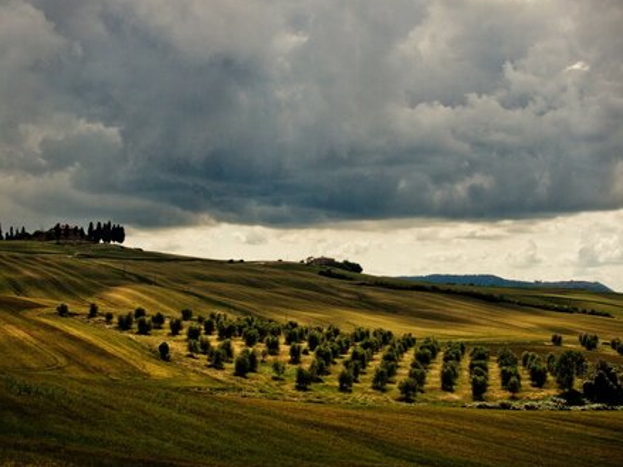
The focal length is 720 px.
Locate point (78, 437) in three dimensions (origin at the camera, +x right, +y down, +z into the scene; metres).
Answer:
(-15.11, 13.29, 47.49)

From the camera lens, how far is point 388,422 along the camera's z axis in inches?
2647

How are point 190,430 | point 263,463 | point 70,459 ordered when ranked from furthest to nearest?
point 190,430 → point 263,463 → point 70,459

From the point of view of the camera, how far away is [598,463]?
5569 cm

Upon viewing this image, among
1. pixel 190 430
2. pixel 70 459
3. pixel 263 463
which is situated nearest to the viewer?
pixel 70 459

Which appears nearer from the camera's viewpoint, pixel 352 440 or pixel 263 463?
pixel 263 463

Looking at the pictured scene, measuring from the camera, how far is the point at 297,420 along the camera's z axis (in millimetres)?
63454

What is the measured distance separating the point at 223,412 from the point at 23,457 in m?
28.3

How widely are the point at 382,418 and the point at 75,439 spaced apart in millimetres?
32085

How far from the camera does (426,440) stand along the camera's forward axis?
194ft

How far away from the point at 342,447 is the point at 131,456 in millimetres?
18311

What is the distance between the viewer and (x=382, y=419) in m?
68.8

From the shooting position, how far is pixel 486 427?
69.3 metres

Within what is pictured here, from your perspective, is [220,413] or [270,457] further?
[220,413]

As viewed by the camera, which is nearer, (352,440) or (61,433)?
(61,433)

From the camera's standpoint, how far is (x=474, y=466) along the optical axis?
5077 cm

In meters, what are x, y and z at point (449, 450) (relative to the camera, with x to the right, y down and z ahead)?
(10.73, 16.91, 55.97)

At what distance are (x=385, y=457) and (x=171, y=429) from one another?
15864 millimetres

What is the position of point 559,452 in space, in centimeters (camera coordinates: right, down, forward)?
(2064, 1817, 5947)

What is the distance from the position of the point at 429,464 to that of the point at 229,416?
61.5 ft

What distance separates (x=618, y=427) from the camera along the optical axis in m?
74.5

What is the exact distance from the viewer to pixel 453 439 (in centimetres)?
6128

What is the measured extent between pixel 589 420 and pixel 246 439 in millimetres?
43822
